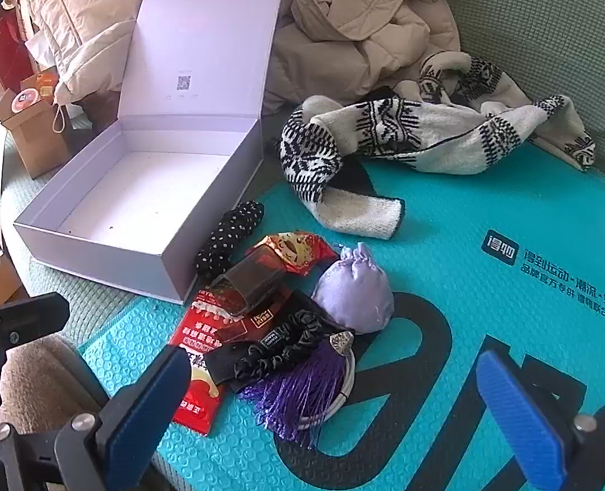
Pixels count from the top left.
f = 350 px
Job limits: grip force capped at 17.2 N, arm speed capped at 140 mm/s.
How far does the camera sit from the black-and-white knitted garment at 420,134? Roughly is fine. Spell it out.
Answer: Three hundred eighty-eight millimetres
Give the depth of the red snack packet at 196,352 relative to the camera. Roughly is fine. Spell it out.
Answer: Two hundred forty millimetres
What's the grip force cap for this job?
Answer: The grip force is capped at 17.2 N.
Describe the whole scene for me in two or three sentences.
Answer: An open pale box sits beside a pile of small items, including red packaging, a drawstring pouch, a tassel and black fabric pieces, on a teal bubble-textured mailer. A patterned knit lies behind them, with a puffy beige jacket at the back. Gripper parts with blue pads show at the lower edges.
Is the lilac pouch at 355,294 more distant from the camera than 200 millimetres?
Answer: Yep
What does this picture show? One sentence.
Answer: It shows a robot gripper's view of assorted small personal items and packets next to an open box on a cluttered soft surface.
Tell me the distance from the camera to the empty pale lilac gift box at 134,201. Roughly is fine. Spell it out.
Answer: Three hundred seventy-nine millimetres
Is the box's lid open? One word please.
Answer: Yes
